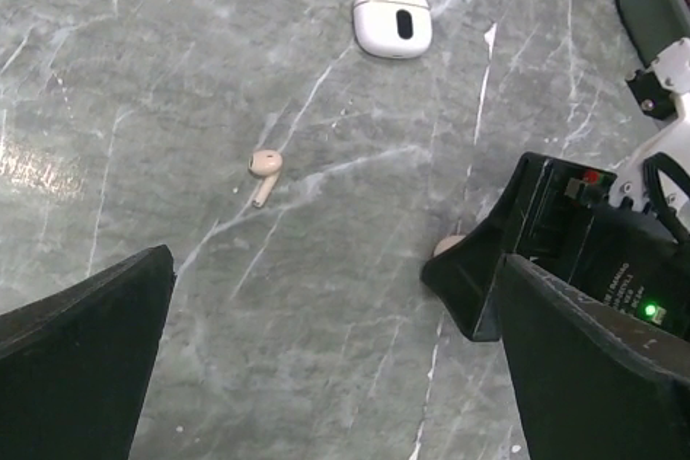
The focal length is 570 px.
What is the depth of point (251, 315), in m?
0.310
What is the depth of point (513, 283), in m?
0.134
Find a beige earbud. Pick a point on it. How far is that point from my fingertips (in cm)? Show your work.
Where the fingertips would meet: pixel (333, 263), depth ≈ 14.9 cm
Beige earbud: pixel (265, 163), depth ≈ 31.5 cm
Ahead = object depth − fingertip depth = 31.5 − 14.9 = 16.6 cm
Right of the fingertips ≈ -4.4 cm
Down from the fingertips ≈ -3.5 cm
Distance = √(ahead² + right² + down²) = √(16.6² + (-4.4)² + (-3.5)²) = 17.5 cm
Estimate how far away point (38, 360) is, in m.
0.088
